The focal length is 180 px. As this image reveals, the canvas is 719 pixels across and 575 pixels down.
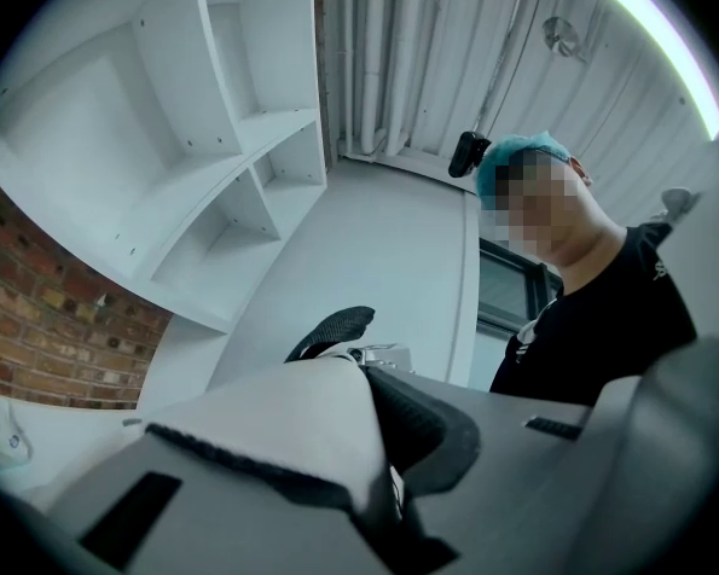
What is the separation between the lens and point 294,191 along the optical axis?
0.65 metres

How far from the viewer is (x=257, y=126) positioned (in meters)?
0.28

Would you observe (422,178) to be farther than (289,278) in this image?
Yes

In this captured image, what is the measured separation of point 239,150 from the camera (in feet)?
0.90

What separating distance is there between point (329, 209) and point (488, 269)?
1.49 meters

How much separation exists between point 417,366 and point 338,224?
851 millimetres

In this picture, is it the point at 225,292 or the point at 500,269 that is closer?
the point at 225,292

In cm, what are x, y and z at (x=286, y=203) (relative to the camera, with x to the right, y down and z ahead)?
(-27.1, -31.3, 61.7)

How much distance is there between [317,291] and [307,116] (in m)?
0.68

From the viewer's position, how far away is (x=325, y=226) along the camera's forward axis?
1013 millimetres

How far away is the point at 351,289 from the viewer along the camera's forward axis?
85.5 cm

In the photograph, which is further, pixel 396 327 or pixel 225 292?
pixel 396 327

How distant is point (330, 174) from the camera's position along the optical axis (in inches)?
49.00

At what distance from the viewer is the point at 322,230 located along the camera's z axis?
1.00 metres

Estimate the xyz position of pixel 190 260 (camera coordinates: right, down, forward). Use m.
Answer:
(-0.543, -0.083, 0.460)

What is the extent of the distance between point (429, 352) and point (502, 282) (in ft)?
4.24

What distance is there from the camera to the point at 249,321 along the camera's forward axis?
0.77 metres

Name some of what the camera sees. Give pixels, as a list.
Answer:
- cream shoulder strap (282,418)
